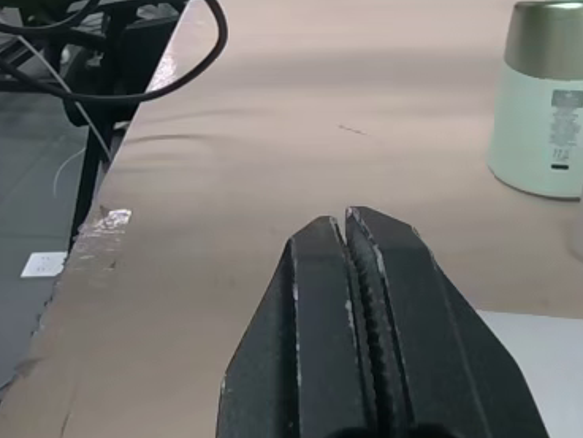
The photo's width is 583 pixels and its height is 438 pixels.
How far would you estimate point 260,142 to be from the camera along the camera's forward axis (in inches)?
15.87

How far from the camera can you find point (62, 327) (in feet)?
0.904

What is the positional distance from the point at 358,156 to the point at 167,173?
0.118 metres

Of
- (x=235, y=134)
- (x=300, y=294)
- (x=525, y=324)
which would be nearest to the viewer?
(x=300, y=294)

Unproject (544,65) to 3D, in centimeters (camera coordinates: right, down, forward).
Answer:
(13.2, -8.0, 31.6)

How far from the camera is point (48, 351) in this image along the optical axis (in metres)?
0.265

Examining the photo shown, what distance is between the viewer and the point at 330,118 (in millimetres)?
425

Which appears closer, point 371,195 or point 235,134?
point 371,195

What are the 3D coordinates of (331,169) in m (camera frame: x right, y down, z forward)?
(0.024, -0.030, 0.371)

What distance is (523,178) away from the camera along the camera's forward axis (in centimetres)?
34.1

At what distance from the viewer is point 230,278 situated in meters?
0.297

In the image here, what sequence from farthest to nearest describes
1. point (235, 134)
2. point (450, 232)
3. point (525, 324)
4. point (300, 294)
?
1. point (235, 134)
2. point (450, 232)
3. point (525, 324)
4. point (300, 294)

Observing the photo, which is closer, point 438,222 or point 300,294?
point 300,294

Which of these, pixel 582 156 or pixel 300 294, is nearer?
pixel 300 294

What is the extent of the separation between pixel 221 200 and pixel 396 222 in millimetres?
269

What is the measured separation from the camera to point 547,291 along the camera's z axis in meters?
0.282

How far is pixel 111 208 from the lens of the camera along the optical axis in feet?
1.149

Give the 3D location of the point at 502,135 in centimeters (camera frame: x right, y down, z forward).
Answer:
(12.0, -4.7, 34.8)

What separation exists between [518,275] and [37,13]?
0.893ft

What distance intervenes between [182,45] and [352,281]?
514 mm

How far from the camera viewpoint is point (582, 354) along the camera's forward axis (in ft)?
0.825

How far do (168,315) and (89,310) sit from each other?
0.037m

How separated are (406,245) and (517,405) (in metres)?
0.024
